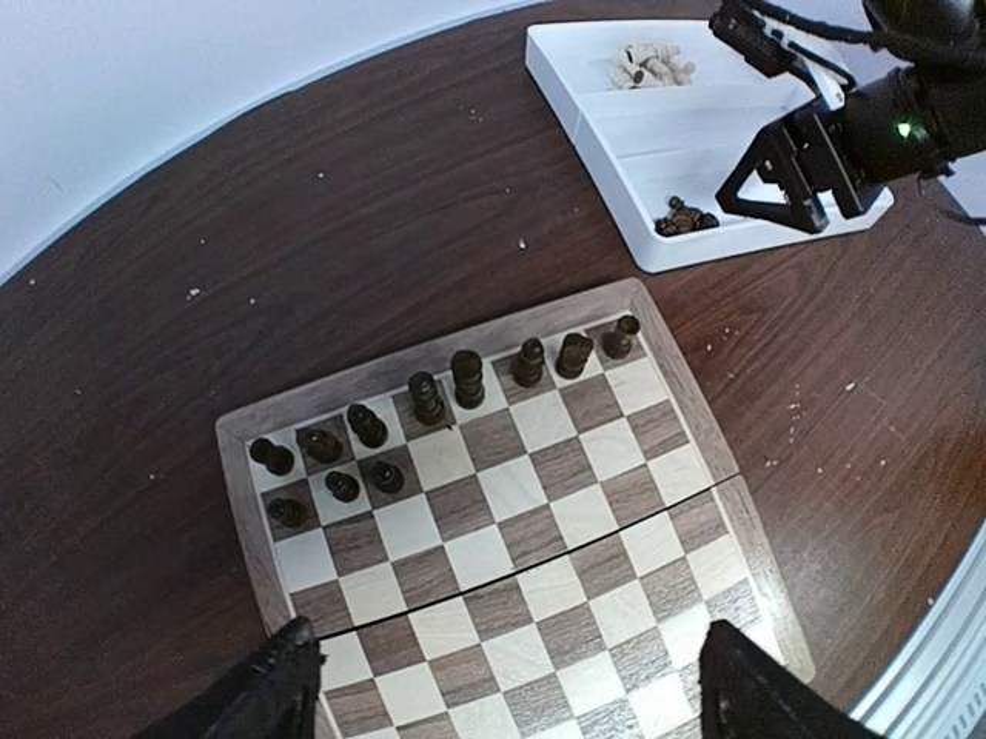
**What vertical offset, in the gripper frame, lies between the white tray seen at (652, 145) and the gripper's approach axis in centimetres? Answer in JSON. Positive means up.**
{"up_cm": 10.9}

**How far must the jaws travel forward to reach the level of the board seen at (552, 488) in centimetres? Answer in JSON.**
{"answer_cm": 17.0}

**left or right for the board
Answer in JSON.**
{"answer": "right"}

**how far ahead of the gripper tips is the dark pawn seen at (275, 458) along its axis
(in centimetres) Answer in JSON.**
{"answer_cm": 15.4}

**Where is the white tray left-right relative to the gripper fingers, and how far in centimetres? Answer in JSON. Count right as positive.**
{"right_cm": 12.0}

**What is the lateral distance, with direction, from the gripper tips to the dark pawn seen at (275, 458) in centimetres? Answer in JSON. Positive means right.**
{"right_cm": -12.7}

